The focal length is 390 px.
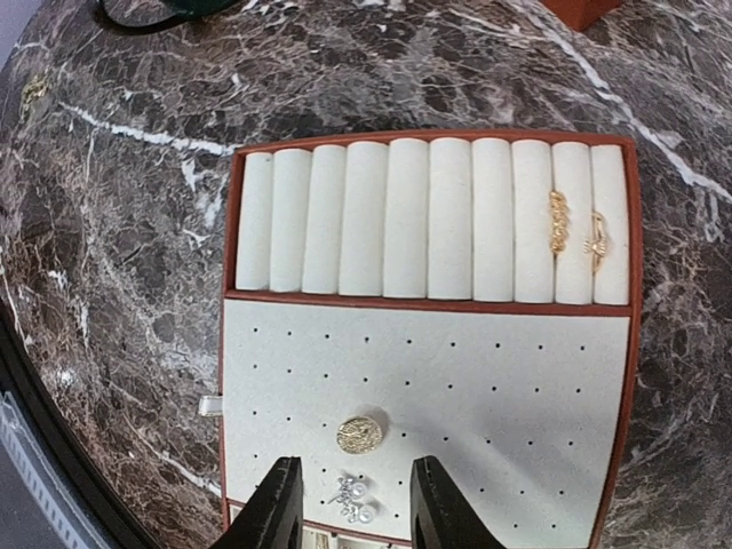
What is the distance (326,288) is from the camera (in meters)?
0.140

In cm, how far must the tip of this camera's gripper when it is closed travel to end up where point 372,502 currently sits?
4.6

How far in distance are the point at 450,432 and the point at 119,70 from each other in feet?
0.988

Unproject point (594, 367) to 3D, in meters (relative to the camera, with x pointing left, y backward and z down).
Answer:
(-0.078, -0.109, 0.030)

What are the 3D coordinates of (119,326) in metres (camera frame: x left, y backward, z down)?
(0.138, -0.200, 0.030)

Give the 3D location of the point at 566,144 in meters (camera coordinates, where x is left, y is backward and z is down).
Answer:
(-0.073, -0.117, -0.045)

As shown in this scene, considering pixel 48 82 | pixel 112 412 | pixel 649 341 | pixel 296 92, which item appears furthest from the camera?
pixel 48 82

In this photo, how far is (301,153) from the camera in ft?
0.481

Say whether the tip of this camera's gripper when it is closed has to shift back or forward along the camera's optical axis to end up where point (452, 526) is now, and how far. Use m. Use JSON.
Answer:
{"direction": "back", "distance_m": 0.032}

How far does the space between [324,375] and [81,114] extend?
0.884 ft

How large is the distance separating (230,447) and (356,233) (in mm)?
100

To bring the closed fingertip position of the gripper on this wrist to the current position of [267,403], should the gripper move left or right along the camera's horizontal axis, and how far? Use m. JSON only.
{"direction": "left", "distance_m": 0.034}

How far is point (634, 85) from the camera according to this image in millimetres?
127

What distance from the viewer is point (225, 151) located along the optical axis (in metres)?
0.183

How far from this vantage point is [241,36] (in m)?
0.187

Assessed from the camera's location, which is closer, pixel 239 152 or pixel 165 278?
pixel 239 152

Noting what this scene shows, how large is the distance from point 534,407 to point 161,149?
0.725 ft

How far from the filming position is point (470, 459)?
0.119 m

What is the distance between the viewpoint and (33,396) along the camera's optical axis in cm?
23.2

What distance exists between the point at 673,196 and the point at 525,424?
0.360 ft

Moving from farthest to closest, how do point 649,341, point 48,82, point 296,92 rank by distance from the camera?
1. point 48,82
2. point 296,92
3. point 649,341

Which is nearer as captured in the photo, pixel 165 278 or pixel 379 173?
pixel 379 173

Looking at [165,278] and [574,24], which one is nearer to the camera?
[574,24]

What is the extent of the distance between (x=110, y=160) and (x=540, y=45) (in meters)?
0.253

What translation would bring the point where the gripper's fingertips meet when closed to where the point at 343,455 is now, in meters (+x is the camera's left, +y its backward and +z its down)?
(0.005, -0.038, 0.013)

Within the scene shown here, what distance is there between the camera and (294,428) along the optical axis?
13.8 centimetres

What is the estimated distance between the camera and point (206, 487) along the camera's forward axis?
0.176m
